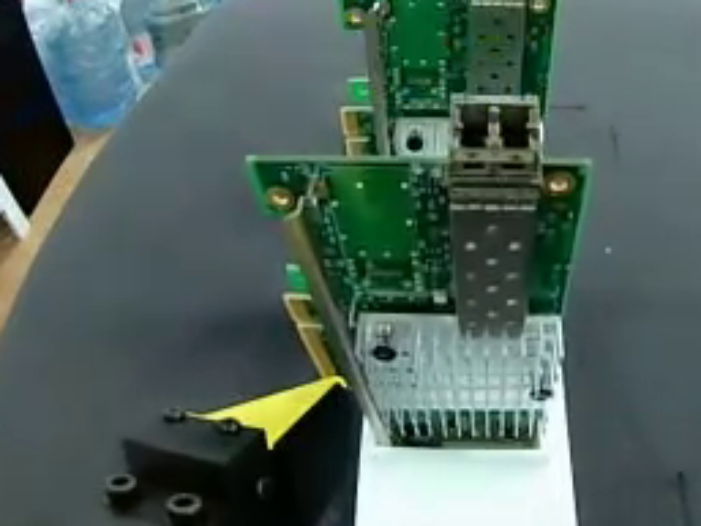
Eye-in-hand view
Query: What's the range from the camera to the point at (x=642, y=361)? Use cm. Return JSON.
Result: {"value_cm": 22.1}
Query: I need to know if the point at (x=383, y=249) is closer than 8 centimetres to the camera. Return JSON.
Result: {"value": false}
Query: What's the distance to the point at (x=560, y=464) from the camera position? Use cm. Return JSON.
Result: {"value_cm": 19.9}
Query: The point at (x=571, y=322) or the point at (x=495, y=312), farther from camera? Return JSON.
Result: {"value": "point at (x=571, y=322)"}
